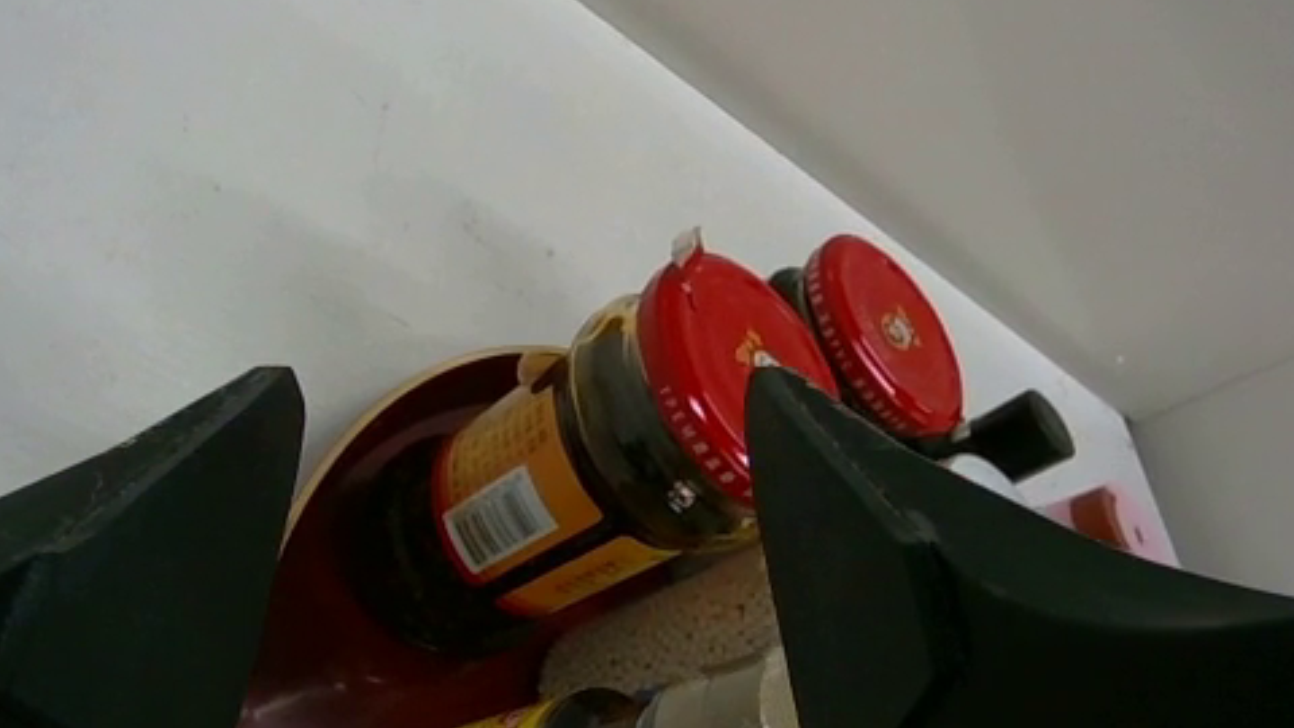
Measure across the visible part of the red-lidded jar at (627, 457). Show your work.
Actual size ~ 14.1 cm
Edges: (402, 633), (803, 322)
Apparent size = sqrt((803 - 402)**2 + (633 - 322)**2) = 507 px
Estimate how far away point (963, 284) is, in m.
0.789
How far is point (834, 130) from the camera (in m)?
0.700
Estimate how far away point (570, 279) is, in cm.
45.3
